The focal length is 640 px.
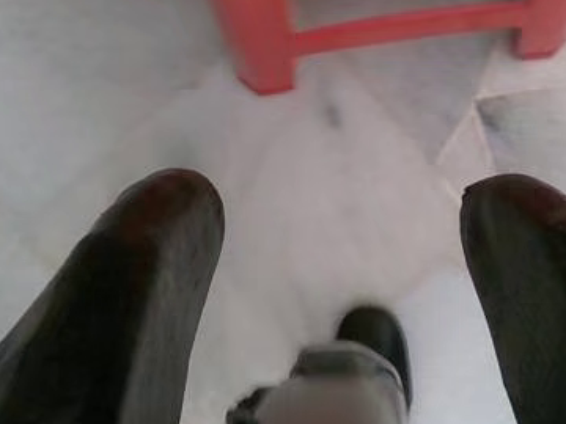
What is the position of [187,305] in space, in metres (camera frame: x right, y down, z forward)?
(-0.013, 0.012, 0.088)

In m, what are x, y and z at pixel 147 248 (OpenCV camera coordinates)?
(-0.015, 0.004, 0.074)

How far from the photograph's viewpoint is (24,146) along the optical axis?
724 millimetres

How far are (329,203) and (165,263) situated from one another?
59.5 centimetres

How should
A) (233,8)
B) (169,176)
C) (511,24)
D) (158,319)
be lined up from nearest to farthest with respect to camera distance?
1. (158,319)
2. (169,176)
3. (233,8)
4. (511,24)

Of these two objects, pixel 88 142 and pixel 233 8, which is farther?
pixel 88 142

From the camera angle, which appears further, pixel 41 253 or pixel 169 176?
pixel 41 253

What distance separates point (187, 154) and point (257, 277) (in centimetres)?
15.0

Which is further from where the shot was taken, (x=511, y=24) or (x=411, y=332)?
(x=411, y=332)

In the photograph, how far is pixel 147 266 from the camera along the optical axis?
7.2cm

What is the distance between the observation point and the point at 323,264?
0.667 m

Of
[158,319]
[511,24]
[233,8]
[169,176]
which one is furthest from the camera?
[511,24]

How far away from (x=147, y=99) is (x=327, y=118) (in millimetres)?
200

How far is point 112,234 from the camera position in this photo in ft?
0.251

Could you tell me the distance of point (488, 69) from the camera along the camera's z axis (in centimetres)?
64.3

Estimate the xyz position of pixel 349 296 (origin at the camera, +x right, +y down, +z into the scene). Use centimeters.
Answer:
(6.8, 8.5, 66.2)

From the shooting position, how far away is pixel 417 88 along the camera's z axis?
653 mm

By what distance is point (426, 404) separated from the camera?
2.132 feet

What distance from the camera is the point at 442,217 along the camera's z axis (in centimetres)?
64.9

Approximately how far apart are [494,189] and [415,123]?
1.887ft

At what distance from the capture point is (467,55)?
0.646 metres

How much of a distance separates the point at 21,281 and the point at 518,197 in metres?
0.714

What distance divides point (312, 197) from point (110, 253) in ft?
1.963
